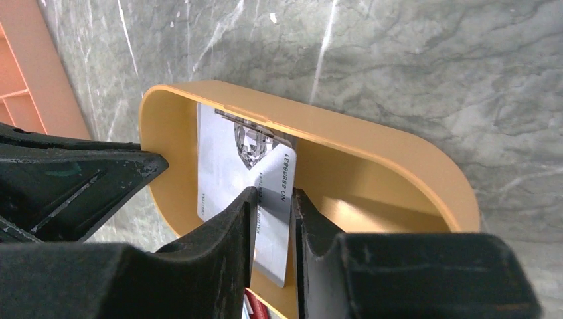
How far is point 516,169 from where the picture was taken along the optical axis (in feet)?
0.342

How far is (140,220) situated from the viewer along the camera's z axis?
1.160ft

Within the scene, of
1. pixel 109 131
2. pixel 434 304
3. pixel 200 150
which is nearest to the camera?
pixel 434 304

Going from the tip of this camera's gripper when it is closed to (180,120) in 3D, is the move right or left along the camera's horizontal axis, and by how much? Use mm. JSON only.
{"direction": "left", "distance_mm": 64}

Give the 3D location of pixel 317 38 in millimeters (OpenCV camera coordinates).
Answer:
(15, -57, 137)

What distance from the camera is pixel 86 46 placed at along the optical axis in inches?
11.77

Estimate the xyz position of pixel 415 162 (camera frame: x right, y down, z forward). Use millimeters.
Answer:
(43, 1, 95)

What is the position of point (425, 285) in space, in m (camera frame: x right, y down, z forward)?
(0.015, 0.013, 0.030)

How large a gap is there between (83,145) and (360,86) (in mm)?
170

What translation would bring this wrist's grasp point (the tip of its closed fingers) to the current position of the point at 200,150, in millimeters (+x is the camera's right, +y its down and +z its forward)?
(-46, -23, 24)

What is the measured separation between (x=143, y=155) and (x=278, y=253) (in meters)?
0.108

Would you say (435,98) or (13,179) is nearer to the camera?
(435,98)

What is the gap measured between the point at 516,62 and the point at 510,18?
0.014 meters

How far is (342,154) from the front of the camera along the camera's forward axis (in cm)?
14.1

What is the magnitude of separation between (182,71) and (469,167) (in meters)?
0.190

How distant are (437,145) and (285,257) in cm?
9.1

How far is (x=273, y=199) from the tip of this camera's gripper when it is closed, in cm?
0.7

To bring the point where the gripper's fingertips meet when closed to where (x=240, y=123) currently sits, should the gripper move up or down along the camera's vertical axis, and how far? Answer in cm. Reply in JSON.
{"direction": "up", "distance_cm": 3.6}

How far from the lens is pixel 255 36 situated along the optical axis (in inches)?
6.27

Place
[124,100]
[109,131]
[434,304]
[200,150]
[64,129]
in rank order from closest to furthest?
[434,304]
[200,150]
[124,100]
[109,131]
[64,129]

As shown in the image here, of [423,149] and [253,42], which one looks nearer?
[423,149]

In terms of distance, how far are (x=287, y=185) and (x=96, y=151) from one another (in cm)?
12.5

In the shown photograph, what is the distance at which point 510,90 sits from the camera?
0.099 metres

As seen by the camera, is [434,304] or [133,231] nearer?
[434,304]

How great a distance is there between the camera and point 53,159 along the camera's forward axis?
0.514 ft

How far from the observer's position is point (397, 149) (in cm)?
10.1

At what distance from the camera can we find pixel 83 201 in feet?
0.580
